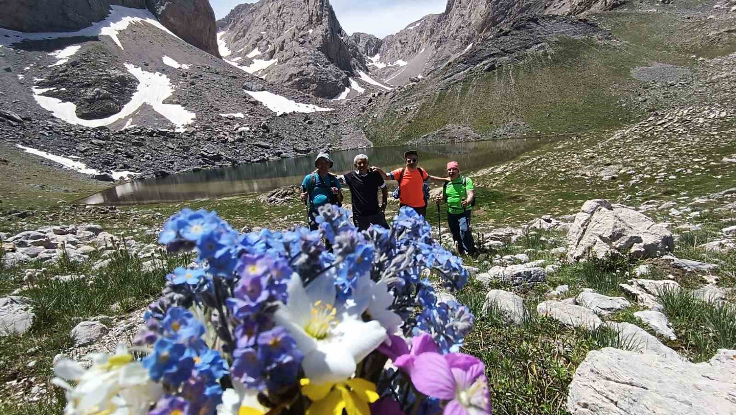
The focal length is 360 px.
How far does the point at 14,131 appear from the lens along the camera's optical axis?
194ft

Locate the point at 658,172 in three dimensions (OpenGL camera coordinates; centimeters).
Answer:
(1285, 153, -1582)

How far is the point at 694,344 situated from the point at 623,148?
20.1m

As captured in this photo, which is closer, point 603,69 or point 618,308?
point 618,308

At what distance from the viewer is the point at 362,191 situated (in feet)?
28.5

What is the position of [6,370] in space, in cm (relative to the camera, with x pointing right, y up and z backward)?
(-409, -184, -404)

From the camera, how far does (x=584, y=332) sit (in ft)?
11.5

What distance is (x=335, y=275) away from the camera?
1.17 meters

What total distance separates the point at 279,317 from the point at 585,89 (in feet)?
280

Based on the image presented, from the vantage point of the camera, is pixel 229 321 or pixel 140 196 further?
pixel 140 196

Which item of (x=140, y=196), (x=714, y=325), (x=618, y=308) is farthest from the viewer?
(x=140, y=196)

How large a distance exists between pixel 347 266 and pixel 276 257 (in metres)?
0.23

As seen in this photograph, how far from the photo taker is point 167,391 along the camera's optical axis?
887mm

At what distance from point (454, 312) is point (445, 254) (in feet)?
0.93

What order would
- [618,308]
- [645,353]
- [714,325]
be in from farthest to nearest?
1. [618,308]
2. [714,325]
3. [645,353]

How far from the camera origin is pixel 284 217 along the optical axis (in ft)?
66.4

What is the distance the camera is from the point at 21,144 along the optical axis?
5600 cm

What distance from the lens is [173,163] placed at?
64312mm

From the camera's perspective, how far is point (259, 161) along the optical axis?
236ft

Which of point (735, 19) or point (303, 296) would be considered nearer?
point (303, 296)

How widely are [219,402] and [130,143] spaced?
271ft

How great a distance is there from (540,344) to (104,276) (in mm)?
7587

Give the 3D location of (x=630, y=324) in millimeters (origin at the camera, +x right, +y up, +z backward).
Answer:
(2769, -1235, -3760)
